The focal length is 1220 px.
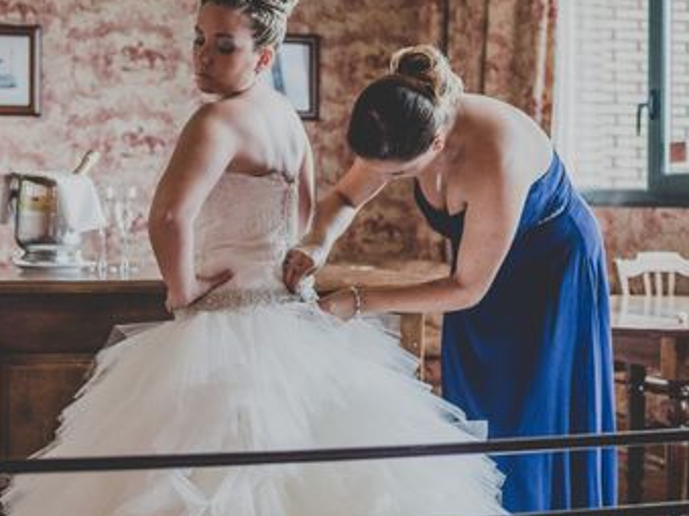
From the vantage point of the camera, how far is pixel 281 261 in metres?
2.30

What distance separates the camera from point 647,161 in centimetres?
578

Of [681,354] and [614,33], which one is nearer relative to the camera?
[681,354]

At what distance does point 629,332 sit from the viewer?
388 centimetres

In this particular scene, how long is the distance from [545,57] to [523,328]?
384cm

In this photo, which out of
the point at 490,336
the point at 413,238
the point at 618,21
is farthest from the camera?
the point at 413,238

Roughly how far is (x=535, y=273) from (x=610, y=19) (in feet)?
12.9

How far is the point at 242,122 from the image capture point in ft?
7.12

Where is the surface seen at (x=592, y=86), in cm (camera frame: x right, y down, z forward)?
(123, -86, 616)

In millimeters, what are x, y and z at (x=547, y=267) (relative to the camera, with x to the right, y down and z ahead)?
(398, 17, 2445)

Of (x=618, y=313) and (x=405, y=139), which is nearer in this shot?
(x=405, y=139)

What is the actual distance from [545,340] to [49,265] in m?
1.45

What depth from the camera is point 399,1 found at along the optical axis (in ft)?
24.1

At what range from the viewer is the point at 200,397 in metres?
2.11

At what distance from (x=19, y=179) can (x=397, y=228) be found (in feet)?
14.3

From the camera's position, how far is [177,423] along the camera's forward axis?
211 cm

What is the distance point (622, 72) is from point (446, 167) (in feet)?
12.9

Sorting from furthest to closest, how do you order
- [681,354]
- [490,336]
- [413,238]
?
[413,238], [681,354], [490,336]

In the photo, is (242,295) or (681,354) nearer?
(242,295)

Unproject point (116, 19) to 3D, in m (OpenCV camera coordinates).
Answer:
(-1.28, -1.35, 6.78)

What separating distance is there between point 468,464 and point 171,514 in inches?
21.1

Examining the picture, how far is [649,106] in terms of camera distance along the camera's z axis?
5.73 metres

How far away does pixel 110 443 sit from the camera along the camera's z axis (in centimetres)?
216
